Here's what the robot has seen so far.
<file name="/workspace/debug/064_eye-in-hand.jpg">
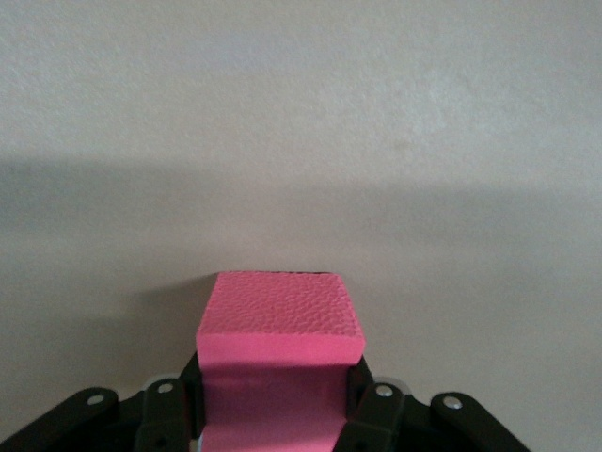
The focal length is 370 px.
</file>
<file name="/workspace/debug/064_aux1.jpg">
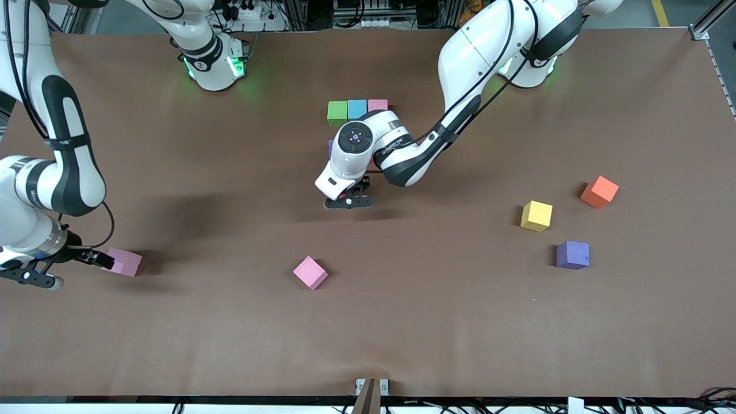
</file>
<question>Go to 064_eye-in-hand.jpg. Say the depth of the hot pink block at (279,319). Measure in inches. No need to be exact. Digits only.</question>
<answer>5</answer>
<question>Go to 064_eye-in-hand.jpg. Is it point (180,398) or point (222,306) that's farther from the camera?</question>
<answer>point (222,306)</answer>
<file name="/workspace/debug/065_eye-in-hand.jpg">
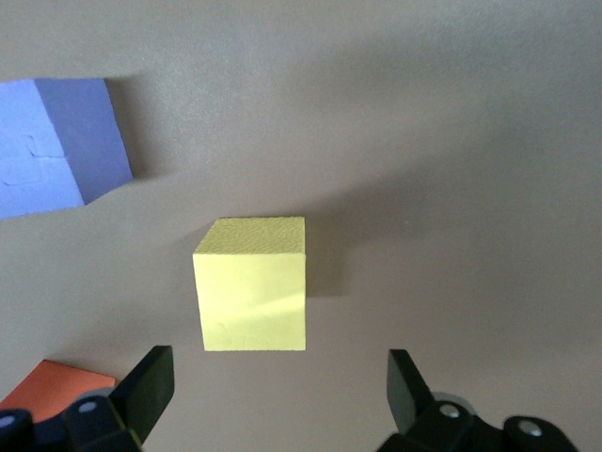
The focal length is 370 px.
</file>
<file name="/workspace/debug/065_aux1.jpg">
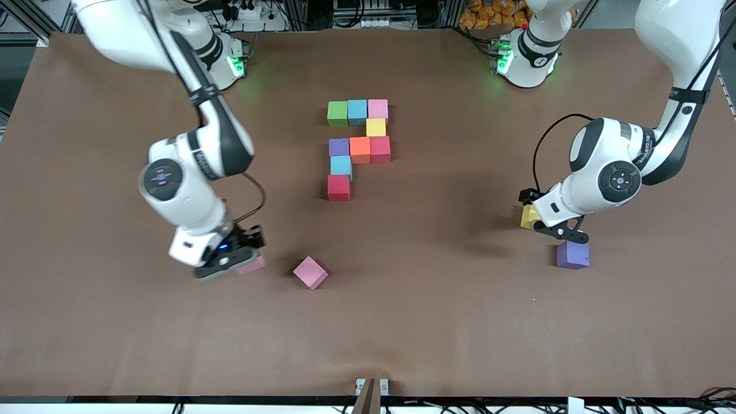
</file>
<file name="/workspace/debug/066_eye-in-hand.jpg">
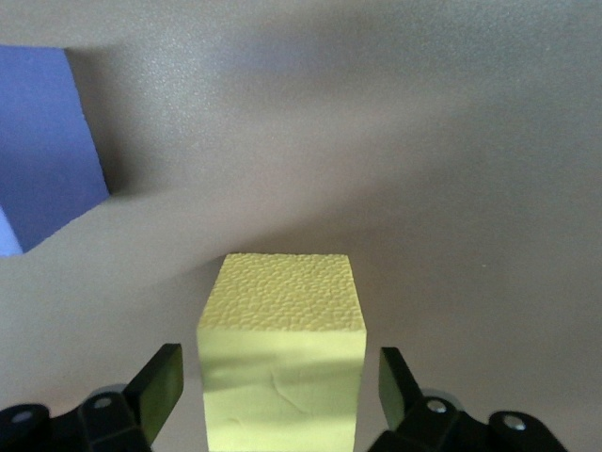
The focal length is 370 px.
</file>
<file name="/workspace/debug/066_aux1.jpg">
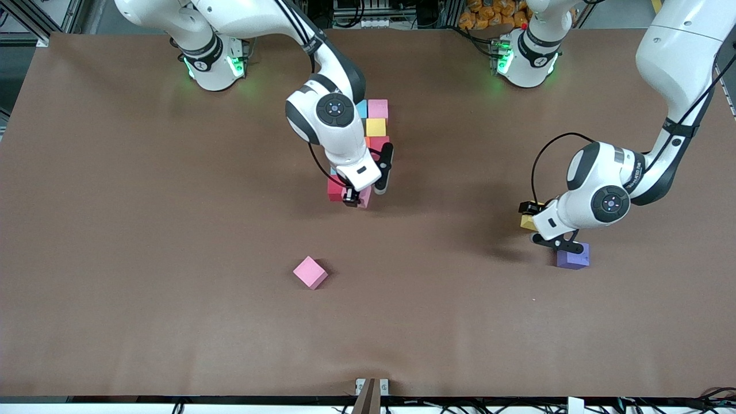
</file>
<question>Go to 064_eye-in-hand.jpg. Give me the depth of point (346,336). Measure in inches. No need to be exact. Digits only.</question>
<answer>5</answer>
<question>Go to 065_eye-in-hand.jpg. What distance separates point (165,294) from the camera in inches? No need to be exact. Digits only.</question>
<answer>11</answer>
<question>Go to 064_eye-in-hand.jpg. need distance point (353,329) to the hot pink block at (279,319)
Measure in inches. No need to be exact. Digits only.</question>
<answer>1</answer>
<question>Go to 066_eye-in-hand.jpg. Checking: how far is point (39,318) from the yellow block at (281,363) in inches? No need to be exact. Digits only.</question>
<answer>6</answer>
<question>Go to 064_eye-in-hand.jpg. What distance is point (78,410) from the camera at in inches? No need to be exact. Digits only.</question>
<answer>4</answer>
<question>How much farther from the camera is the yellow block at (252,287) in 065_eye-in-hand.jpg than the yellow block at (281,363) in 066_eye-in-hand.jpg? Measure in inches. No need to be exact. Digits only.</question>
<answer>3</answer>
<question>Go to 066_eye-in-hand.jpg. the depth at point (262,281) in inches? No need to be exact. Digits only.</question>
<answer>6</answer>
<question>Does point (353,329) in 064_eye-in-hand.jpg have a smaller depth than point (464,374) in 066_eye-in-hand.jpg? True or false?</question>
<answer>true</answer>
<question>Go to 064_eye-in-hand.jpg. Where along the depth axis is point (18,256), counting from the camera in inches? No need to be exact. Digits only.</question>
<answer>6</answer>
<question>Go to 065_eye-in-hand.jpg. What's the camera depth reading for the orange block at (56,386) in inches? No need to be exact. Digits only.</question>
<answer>11</answer>
